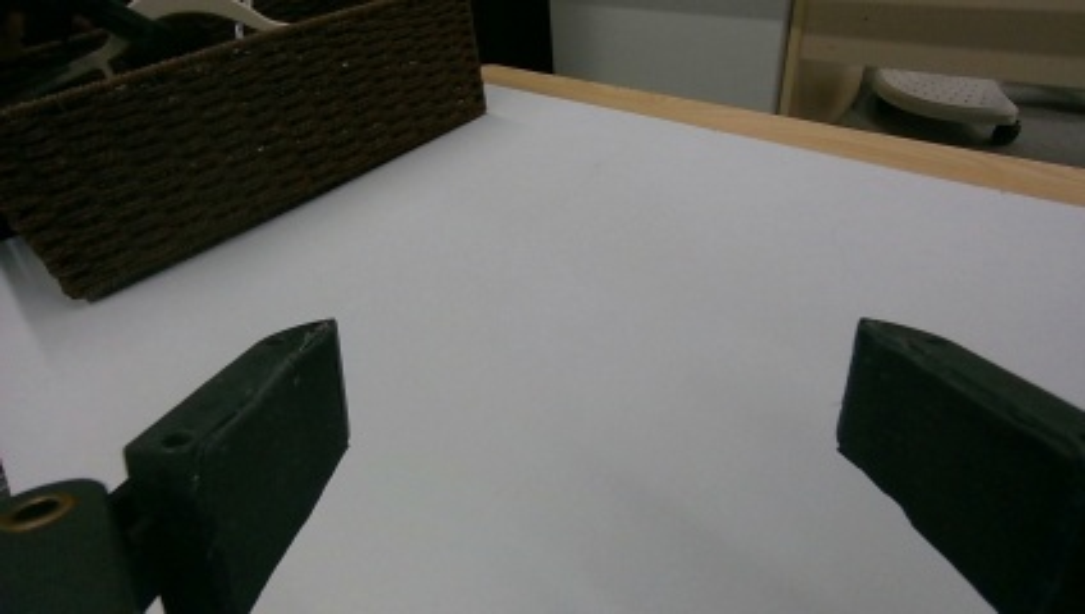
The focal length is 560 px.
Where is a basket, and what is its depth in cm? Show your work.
Pixel: (167, 154)
Edges: (208, 46), (278, 213)
Size in pixels = sqrt((278 - 208)^2 + (213 - 46)^2) = 181 px
Physical size: about 12.2 cm
Distance from the camera = focal length * physical size / size in pixels = 560 * 12.2 / 181 = 37.7 cm
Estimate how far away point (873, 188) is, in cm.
36.3
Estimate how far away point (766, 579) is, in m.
0.19
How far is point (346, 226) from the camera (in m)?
0.41
